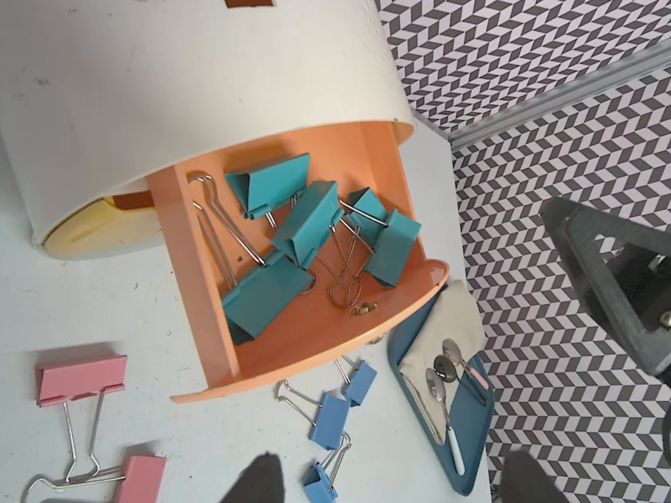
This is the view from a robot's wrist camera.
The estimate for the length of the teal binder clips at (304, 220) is 5.6 cm.
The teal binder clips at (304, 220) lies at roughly 25.0 cm from the camera.
